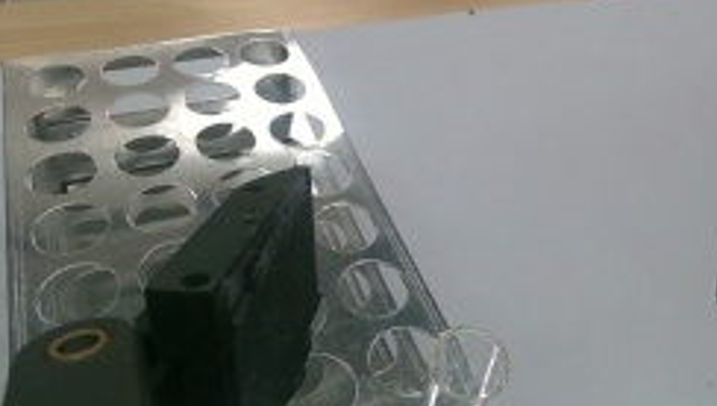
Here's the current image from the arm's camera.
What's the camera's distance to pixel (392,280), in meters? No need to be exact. I'd estimate 0.18 metres.
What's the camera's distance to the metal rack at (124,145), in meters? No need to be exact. I'd estimate 0.21 metres.
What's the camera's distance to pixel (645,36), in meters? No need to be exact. I'd estimate 0.42 metres.
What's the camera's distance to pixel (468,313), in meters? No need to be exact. I'd estimate 0.26 metres.
